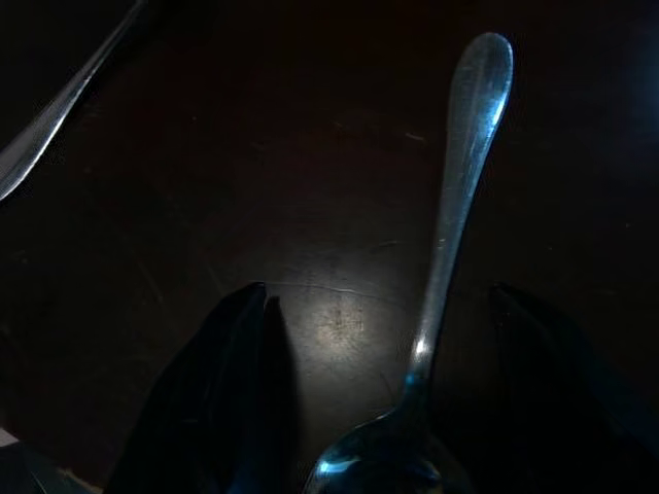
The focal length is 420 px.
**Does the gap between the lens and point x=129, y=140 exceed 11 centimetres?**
yes

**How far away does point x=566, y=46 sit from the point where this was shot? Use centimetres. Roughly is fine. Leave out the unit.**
13

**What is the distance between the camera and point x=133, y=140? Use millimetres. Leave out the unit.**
138

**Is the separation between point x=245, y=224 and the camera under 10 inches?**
yes

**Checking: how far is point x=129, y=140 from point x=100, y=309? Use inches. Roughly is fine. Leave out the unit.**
2

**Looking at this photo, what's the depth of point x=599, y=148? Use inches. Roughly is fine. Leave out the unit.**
5

